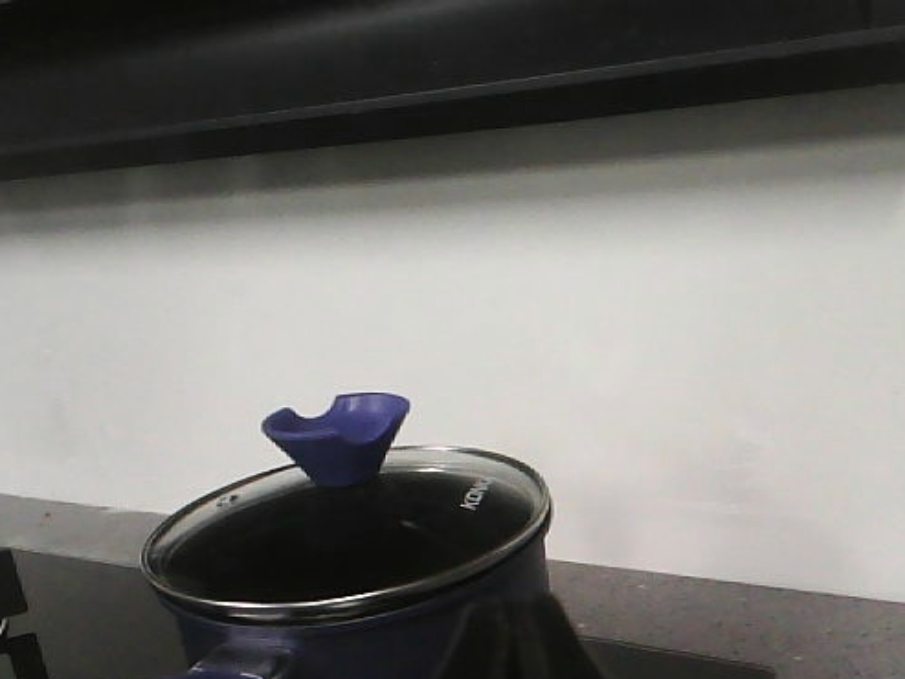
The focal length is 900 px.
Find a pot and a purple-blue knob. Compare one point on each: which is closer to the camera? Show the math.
Pot: pixel (366, 595), depth ≈ 30.6 cm
Purple-blue knob: pixel (340, 445), depth ≈ 35.6 cm
Depths: 30.6 < 35.6
Answer: pot
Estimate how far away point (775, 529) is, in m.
0.573
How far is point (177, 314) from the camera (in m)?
0.742
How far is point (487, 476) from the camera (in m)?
0.407
